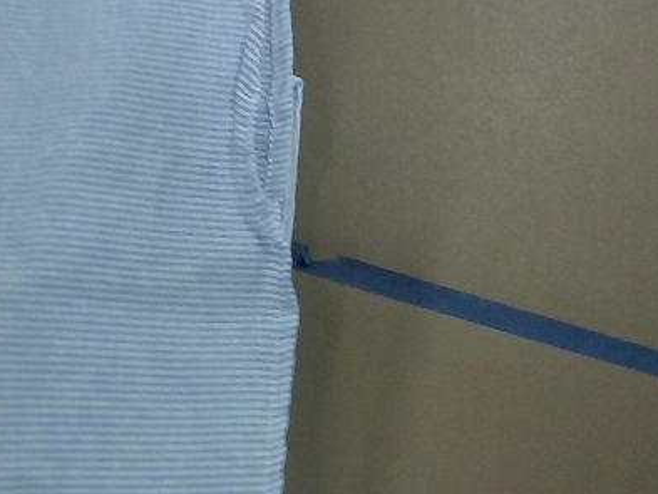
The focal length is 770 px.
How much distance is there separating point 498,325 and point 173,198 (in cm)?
12.4

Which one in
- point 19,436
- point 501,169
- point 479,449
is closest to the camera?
point 19,436

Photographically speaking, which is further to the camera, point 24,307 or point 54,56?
point 54,56

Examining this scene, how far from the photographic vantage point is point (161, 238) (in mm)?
260

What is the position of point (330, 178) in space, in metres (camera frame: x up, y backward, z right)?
(0.025, -0.284, 0.001)

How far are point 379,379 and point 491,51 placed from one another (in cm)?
13.5

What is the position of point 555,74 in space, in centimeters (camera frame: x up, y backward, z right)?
(6.8, -30.3, 9.0)

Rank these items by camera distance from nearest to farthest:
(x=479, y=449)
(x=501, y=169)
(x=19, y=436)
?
(x=19, y=436)
(x=479, y=449)
(x=501, y=169)

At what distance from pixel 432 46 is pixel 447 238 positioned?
0.250ft

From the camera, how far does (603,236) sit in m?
0.292

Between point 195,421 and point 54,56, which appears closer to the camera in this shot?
point 195,421

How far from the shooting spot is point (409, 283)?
0.919 feet

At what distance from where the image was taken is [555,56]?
0.304 metres

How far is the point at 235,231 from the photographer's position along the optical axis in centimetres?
26.3

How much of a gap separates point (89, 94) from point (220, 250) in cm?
7.1

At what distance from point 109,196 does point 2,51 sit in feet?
0.220

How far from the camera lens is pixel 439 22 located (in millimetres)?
301

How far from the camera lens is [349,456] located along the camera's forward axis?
0.872ft

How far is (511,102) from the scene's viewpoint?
298 millimetres

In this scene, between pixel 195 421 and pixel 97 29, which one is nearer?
pixel 195 421

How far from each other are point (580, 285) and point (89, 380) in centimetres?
17.6

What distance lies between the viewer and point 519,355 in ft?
0.916

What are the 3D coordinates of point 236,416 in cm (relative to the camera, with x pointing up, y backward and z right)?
(-5.5, -25.3, -3.0)
